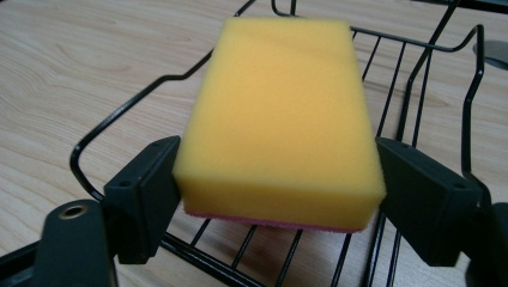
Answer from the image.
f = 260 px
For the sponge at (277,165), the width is 0.059 meters.
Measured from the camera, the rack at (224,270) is 0.087 meters away.
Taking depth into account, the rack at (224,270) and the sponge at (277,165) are 0.042 meters apart.
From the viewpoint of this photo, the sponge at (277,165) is 0.076 meters away.
